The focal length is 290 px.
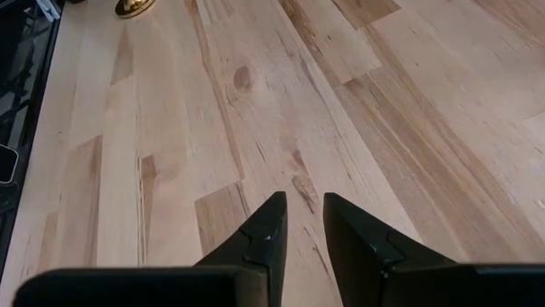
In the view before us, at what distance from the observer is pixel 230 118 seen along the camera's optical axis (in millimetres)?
256

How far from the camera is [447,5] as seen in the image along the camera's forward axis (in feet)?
0.776

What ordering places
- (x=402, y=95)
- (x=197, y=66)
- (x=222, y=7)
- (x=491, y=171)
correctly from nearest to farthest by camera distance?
1. (x=491, y=171)
2. (x=402, y=95)
3. (x=197, y=66)
4. (x=222, y=7)

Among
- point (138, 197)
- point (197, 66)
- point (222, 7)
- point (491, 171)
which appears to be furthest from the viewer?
point (222, 7)

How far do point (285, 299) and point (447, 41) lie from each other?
22.1cm

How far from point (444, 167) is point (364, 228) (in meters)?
0.132

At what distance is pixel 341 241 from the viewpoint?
8.2 cm

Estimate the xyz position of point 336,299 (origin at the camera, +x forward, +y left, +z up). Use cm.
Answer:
(16.1, -3.6, -8.2)

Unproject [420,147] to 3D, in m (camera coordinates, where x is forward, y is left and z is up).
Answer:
(0.187, -0.097, 0.004)

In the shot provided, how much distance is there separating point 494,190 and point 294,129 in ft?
0.440

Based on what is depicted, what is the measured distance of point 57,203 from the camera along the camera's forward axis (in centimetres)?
27.6

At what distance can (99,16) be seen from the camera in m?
0.450

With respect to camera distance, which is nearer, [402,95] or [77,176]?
[402,95]

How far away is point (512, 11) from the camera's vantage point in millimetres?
214

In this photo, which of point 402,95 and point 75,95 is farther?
point 75,95

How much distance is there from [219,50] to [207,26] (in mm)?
53

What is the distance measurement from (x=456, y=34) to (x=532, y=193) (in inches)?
5.22

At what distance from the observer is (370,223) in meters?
0.077

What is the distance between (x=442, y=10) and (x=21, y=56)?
0.578m

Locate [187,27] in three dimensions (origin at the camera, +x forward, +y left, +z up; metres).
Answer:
(0.352, 0.102, 0.151)

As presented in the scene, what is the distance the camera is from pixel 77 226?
0.253 metres

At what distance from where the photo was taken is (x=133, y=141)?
28.4 centimetres

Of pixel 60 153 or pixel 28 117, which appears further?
pixel 28 117
